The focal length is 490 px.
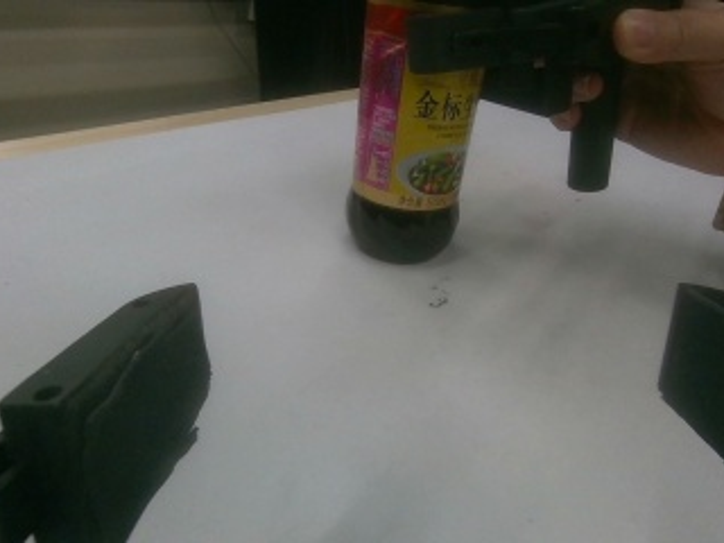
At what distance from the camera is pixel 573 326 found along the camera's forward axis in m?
0.244

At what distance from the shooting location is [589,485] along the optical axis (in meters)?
0.167

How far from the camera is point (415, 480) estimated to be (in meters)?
0.164

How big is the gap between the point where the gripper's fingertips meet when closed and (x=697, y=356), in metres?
0.054

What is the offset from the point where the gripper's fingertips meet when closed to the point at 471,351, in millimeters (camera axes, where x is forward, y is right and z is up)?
(108, 35, -29)

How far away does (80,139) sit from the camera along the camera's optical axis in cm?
45.1

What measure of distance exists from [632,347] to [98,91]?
157.1 cm

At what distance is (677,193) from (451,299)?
0.292 meters

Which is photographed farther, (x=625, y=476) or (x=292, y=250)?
(x=292, y=250)

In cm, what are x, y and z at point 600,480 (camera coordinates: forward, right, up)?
(16.9, 8.4, -7.4)

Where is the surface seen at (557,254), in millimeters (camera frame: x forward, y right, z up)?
(305, 124, 11)

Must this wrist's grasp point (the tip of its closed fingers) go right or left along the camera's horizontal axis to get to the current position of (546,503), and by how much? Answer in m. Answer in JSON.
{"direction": "right", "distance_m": 0.047}

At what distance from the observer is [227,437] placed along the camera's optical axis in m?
0.173

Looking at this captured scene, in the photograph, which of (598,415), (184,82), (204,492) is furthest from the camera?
(184,82)

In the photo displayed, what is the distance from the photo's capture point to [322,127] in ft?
1.536

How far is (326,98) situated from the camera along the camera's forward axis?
0.659 metres

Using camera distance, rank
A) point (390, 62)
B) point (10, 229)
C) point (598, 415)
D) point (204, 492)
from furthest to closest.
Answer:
1. point (10, 229)
2. point (390, 62)
3. point (598, 415)
4. point (204, 492)

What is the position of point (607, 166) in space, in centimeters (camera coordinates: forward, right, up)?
(27.3, 14.0, 6.0)

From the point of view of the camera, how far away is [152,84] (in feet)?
5.038

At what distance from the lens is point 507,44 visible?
0.202 metres

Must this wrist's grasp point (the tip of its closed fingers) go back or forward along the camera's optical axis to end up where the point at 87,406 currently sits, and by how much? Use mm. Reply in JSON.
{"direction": "back", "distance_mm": 56}

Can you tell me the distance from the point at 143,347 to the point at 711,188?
0.514m

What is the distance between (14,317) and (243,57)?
1742mm

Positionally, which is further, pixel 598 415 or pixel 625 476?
pixel 598 415

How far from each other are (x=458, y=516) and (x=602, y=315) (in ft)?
0.489

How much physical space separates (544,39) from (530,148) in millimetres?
299

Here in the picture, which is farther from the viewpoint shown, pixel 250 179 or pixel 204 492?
pixel 250 179
